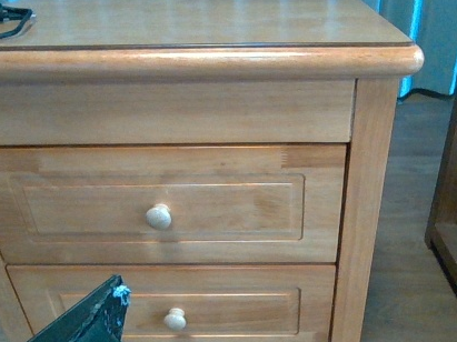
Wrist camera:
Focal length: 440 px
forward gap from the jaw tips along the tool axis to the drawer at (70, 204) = 30.4 centimetres
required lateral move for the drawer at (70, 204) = left
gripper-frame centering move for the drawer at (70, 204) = 20.5 centimetres to the left, 17.1 centimetres down
